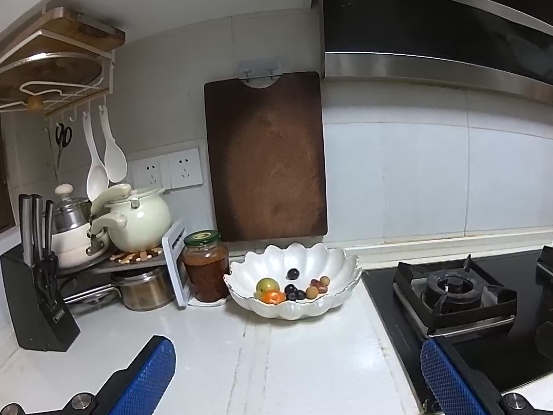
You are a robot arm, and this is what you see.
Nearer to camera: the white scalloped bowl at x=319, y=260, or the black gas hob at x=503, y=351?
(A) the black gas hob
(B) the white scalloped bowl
A

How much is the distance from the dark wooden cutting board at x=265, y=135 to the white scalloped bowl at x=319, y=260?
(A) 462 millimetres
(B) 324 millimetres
B

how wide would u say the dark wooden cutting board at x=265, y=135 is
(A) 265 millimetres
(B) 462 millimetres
A

